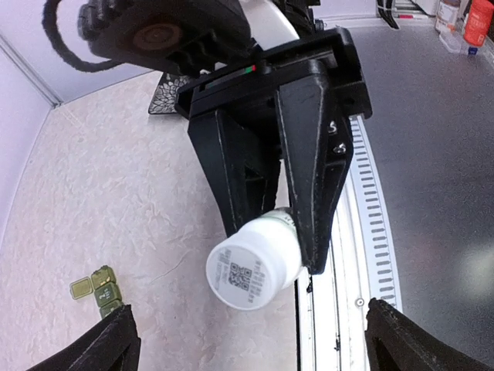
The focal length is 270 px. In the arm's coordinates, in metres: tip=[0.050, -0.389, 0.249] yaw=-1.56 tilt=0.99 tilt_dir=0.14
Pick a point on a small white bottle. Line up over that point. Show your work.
Small white bottle: at (256, 263)
Spot straight below the gripper: (251, 321)
Offset right in the image ~ 0.007 m
Offset up in the image ~ 0.017 m
Image right, in the arm's axes = (cos(yaw), sin(yaw)) = (cos(-1.56), sin(-1.56)) = (0.011, -1.000)
Image up, in the arm's axes = (-sin(yaw), cos(yaw)) = (1.000, 0.011)
Move = offset right * image right + offset up * image up = 0.007 * (0.011, -1.000) + 0.017 * (1.000, 0.011) = (0.017, -0.007) m
Goal = tip + move = (0.050, -0.389) + (0.017, -0.007) = (0.067, -0.396) m
Distance to move = sqrt(0.017**2 + (-0.007)**2) = 0.018 m
Lined up before moving (within 0.02 m)? 0.018 < 0.02, so yes
